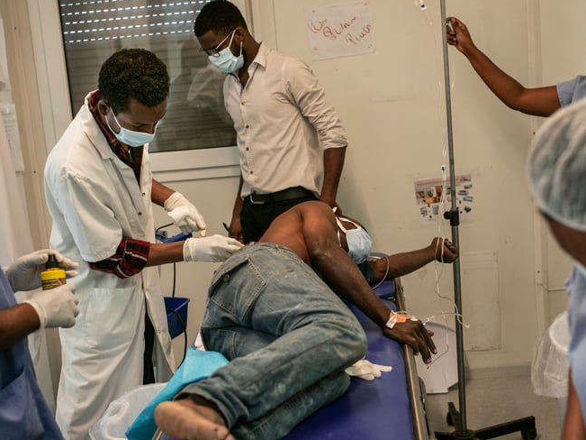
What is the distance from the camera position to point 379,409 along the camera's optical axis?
1.57 meters

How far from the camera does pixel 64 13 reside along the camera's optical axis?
314 centimetres

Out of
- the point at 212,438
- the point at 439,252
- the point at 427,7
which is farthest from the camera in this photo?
the point at 427,7

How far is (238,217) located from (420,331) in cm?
119

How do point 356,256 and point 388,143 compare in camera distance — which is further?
point 388,143

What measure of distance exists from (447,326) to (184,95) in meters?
1.64

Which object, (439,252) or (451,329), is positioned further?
(451,329)

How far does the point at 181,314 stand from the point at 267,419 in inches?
46.4

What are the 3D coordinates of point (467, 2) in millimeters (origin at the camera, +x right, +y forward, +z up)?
(780, 2966, 970)

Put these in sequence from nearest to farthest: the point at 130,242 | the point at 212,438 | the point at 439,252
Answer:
the point at 212,438 → the point at 130,242 → the point at 439,252

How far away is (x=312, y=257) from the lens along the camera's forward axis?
2.18m

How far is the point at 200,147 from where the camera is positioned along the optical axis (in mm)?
3205

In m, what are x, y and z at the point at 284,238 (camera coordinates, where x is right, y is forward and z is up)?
(-0.03, 2.14, -0.06)

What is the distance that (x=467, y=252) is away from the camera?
3.19 meters

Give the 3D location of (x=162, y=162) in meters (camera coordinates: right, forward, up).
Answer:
(-0.61, 3.17, 0.27)

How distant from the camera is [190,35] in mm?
3116

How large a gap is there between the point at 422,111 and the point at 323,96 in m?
0.50

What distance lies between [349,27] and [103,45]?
114 cm

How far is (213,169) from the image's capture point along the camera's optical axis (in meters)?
3.19

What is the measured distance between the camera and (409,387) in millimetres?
1738

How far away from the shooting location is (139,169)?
224 cm

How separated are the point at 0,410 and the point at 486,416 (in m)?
2.10

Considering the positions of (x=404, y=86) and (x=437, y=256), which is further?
(x=404, y=86)
